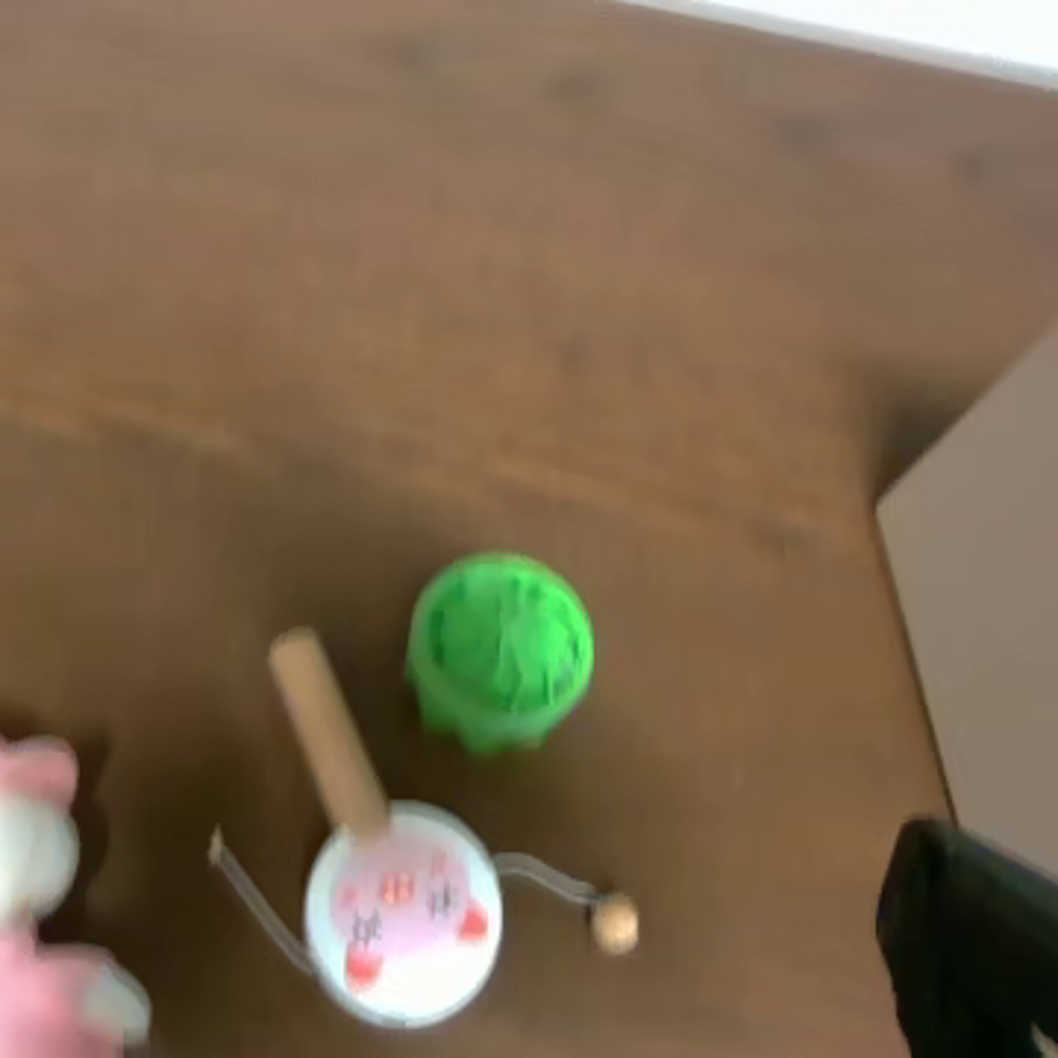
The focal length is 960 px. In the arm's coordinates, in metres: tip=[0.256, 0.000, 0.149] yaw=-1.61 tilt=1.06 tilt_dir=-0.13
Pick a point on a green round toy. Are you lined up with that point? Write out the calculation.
Green round toy: at (501, 650)
Going straight down, the gripper lands at: (301, 1047)
Gap right in the picture ≈ 0.045 m
Gap up in the picture ≈ 0.093 m
Picture right, in the arm's axes = (cos(yaw), sin(yaw)) = (cos(-1.61), sin(-1.61)) = (-0.039, -0.999)
Picture up, in the arm's axes = (-sin(yaw), cos(yaw)) = (0.999, -0.039)
Move = gap right × picture right + gap up × picture up = 0.045 × (-0.039, -0.999) + 0.093 × (0.999, -0.039) = (0.091, -0.049) m
Target = tip + move = (0.256, 0.000) + (0.091, -0.049) = (0.347, -0.049) m
Length of the move = √(0.091² + (-0.049)²) = 0.103 m
Lined up (within 0.02 m)? 0.103 ≥ 0.02, so no
